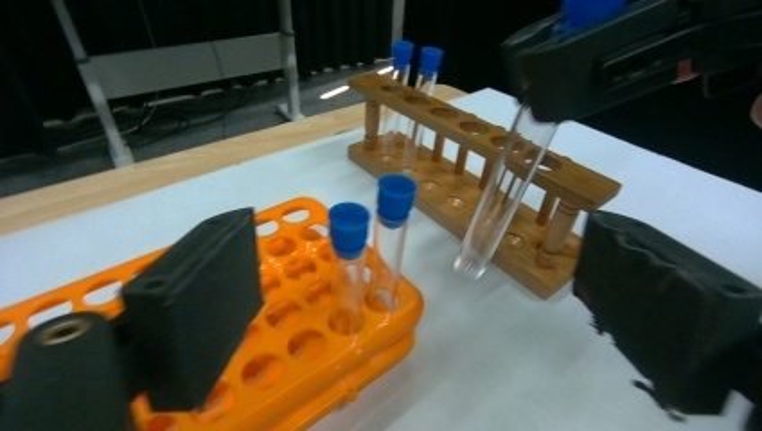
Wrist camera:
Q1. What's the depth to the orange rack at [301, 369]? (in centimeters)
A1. 17.1cm or so.

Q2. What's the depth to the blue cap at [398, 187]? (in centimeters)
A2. 16.1cm or so.

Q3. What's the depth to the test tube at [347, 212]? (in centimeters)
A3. 15.0cm or so.

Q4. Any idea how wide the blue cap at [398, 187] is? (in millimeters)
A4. Best guess: 14mm.

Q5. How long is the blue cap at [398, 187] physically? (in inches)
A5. Somewhere around 0.9in.

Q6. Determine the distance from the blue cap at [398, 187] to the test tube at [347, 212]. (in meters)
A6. About 0.025m apart.

